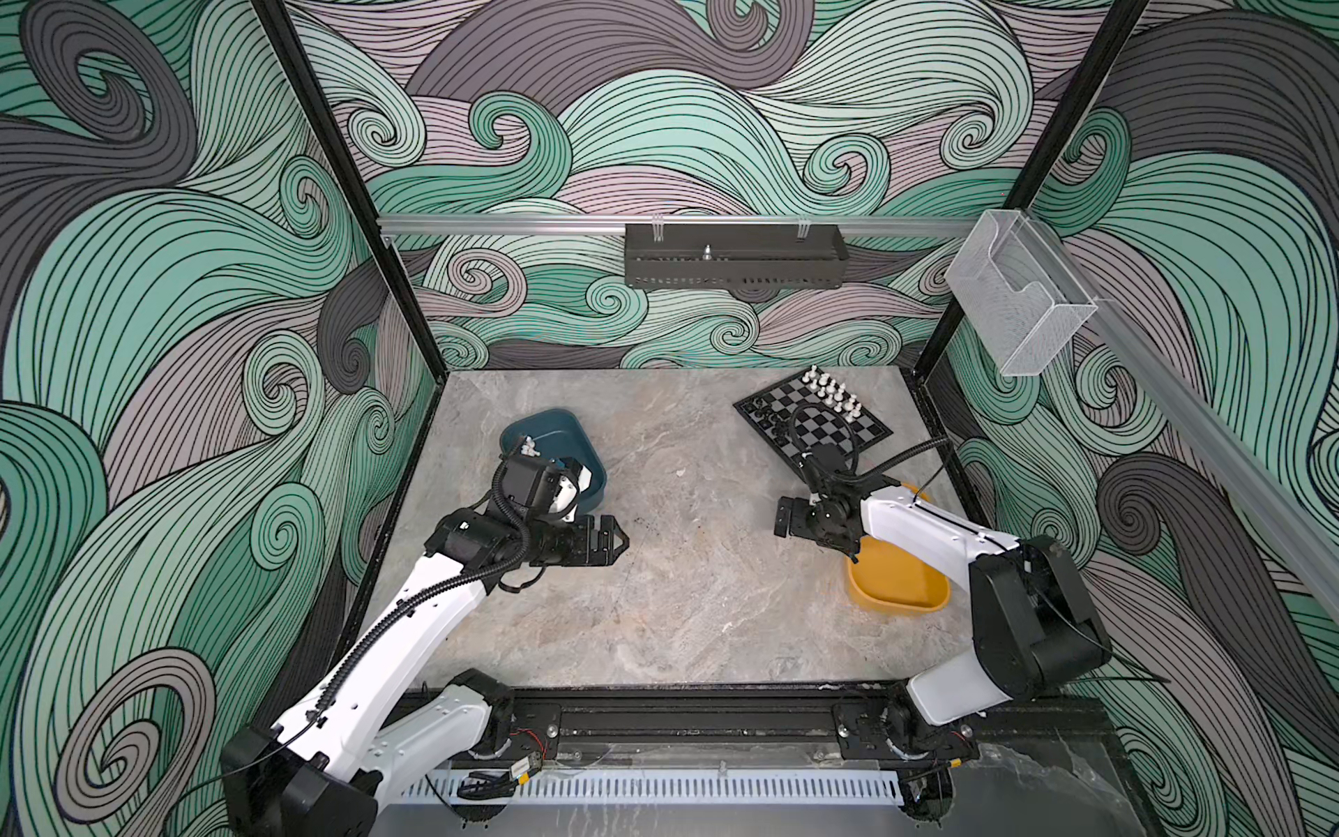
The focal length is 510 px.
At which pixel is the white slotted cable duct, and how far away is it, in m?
(791, 787), 0.708 m
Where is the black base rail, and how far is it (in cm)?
(833, 723), 75.4 cm
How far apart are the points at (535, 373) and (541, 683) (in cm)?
70.5
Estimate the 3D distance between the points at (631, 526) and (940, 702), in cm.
55.5
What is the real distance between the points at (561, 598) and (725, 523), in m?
0.332
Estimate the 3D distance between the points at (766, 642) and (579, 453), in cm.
51.5
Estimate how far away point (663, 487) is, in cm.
104.3
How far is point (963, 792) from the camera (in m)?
0.709
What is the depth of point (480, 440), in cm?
111.2
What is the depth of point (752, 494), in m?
1.037
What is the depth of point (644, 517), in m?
0.989
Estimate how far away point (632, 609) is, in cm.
86.9
